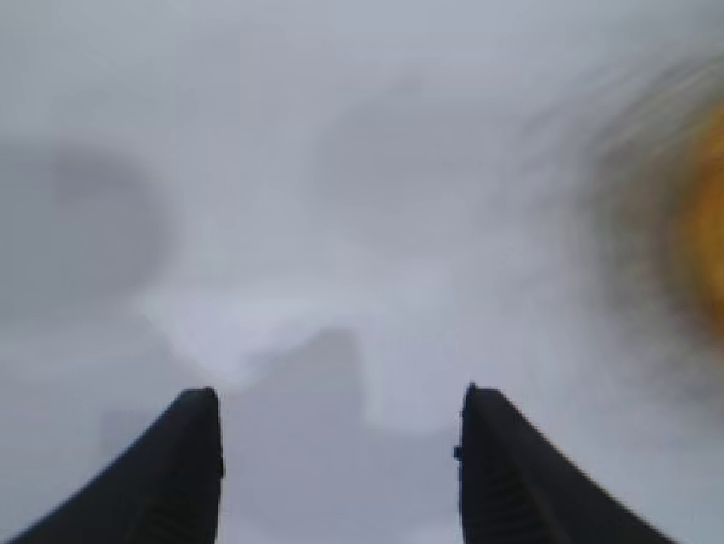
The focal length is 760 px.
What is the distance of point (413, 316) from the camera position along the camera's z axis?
19.2cm

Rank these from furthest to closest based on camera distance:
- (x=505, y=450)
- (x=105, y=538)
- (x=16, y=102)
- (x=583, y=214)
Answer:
(x=583, y=214), (x=16, y=102), (x=505, y=450), (x=105, y=538)

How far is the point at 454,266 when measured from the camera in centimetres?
19.5

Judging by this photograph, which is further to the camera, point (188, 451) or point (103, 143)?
point (103, 143)

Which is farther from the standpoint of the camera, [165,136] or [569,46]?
[569,46]

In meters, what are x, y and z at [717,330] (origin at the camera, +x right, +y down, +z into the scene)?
(0.097, 0.016, 0.212)

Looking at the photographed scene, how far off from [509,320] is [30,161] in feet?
0.400

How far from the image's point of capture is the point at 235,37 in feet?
0.606

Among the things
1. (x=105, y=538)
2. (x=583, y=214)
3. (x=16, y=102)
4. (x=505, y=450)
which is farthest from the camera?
(x=583, y=214)

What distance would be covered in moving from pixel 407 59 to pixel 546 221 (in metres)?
0.055

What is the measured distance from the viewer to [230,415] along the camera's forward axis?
181 millimetres

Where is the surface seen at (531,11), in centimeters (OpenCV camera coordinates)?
(4.5, -6.9, 20.5)

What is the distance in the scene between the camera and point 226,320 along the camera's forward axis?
0.181 meters

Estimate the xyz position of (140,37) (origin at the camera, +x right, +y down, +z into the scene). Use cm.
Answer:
(-5.2, -5.5, 17.9)

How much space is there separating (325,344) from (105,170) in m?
0.066

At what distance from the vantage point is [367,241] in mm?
190

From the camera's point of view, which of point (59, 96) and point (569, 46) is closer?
point (59, 96)

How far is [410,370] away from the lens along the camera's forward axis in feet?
0.626

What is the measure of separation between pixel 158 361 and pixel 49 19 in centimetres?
8.3

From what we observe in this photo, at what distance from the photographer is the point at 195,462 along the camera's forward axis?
10.1cm

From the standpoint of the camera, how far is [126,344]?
0.175m

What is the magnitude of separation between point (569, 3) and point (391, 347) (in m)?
0.105

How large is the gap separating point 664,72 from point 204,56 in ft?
0.410
